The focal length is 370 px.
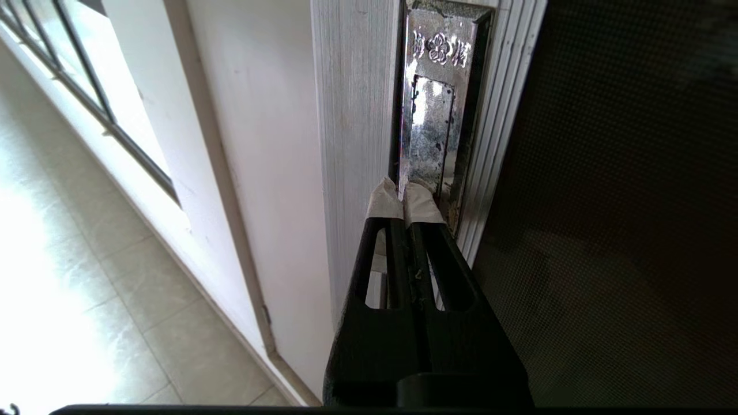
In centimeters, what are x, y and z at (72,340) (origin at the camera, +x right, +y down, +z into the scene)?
(-135.4, 60.4, 167.2)

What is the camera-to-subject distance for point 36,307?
1.815 meters

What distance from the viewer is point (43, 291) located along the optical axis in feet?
6.170

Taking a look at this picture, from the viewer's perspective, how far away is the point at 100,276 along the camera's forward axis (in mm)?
1928

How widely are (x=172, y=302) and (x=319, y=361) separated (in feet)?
3.768

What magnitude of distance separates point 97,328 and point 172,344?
1.370ft

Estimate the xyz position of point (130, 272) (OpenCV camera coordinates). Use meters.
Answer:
(-1.259, 0.338, 1.935)

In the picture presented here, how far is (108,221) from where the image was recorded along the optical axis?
87.22 inches

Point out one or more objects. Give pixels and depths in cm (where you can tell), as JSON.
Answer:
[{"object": "latch plate", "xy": [430, 124]}, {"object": "pale tiled floor", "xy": [74, 300], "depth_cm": 183.3}]

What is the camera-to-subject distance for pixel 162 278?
1.892m

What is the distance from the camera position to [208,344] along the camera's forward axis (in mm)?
1596

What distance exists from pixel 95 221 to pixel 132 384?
3.882ft

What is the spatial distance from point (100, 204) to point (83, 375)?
3.820ft

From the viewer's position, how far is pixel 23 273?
197.0cm

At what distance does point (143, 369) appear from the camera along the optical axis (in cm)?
154.3
